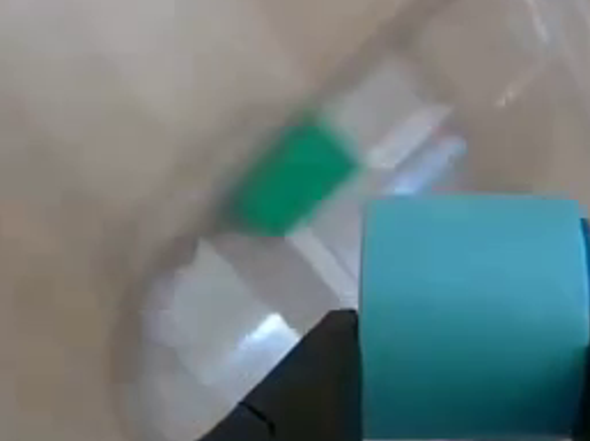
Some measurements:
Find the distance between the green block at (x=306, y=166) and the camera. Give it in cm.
roughly 23.0 cm

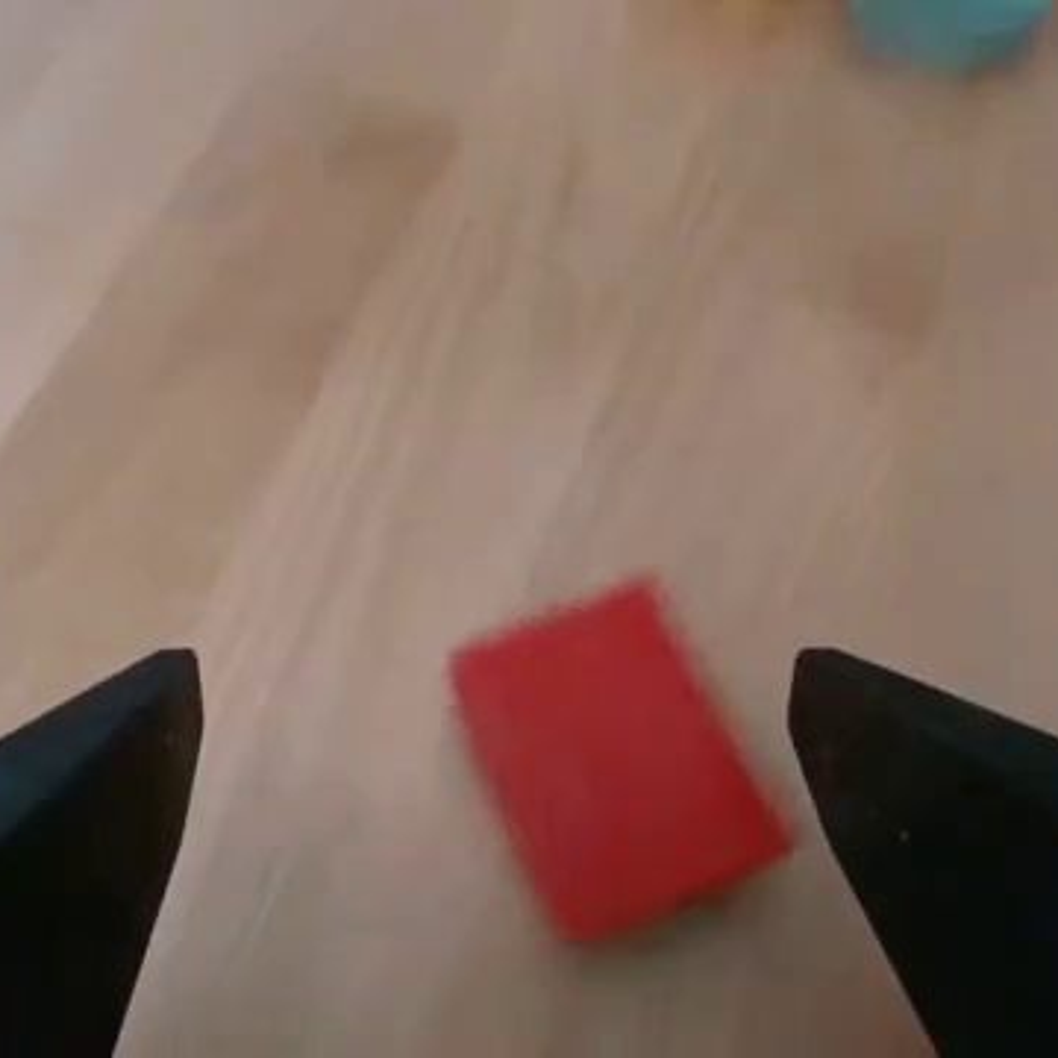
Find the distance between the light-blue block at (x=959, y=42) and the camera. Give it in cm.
roughly 18.2 cm

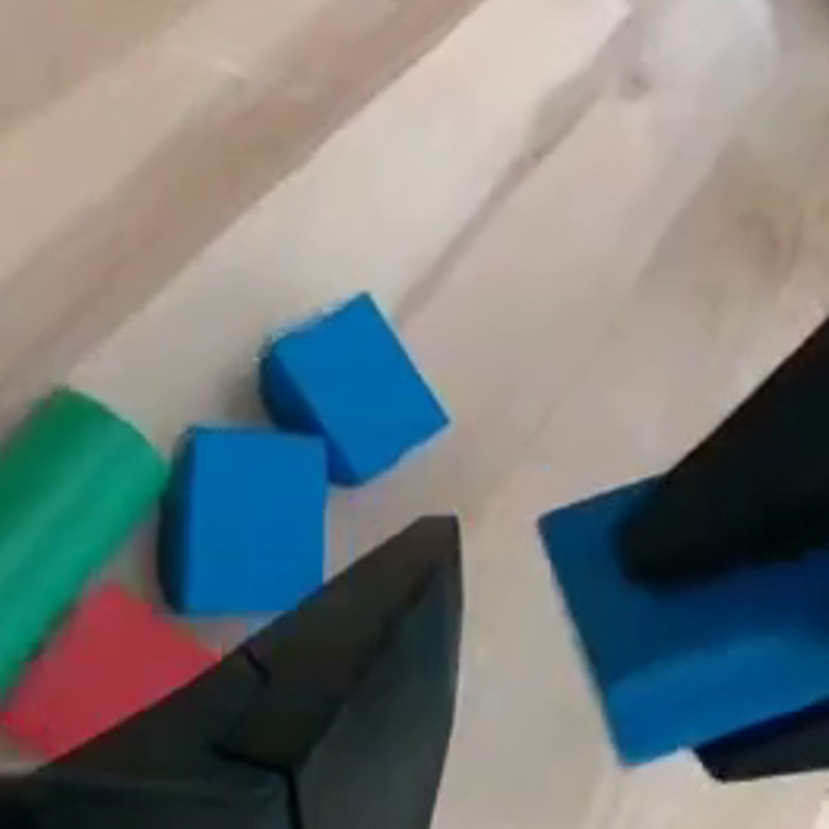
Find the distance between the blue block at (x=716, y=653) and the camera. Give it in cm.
roughly 10.7 cm

